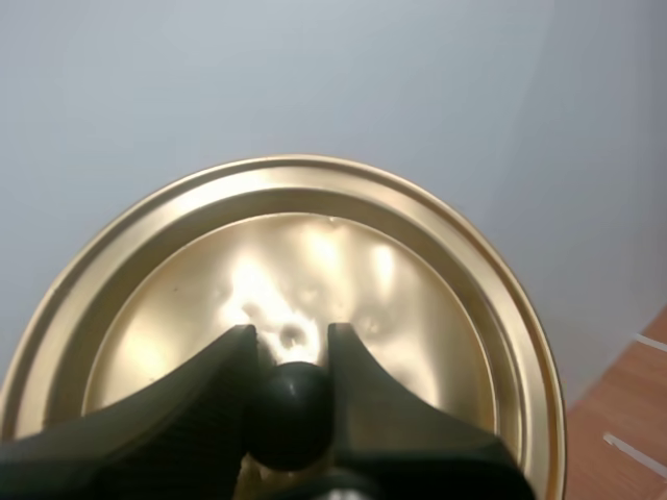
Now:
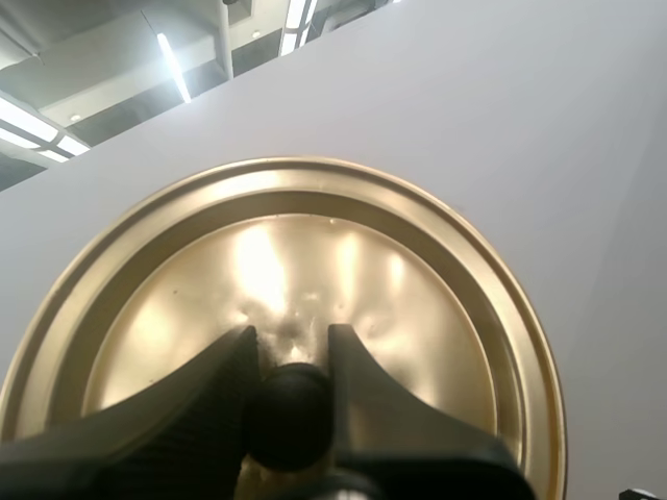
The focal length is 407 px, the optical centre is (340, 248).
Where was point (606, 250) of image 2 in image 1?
[530, 121]
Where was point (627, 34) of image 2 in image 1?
out of view
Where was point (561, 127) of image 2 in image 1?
out of view
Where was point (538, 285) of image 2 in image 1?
[461, 162]
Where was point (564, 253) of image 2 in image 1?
[487, 125]
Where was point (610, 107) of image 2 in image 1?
out of view
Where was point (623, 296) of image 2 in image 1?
[547, 171]
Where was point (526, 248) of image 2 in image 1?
[447, 120]
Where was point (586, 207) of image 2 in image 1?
[509, 72]
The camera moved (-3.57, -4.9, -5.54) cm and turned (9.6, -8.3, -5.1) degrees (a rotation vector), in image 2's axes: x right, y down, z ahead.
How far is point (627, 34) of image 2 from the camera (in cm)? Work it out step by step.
Match in image 1: out of view, so can't triangulate
Depth by eye ≈ 49.3 cm
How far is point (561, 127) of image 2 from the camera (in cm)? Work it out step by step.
Match in image 1: out of view, so can't triangulate
Depth by eye ≈ 47.0 cm
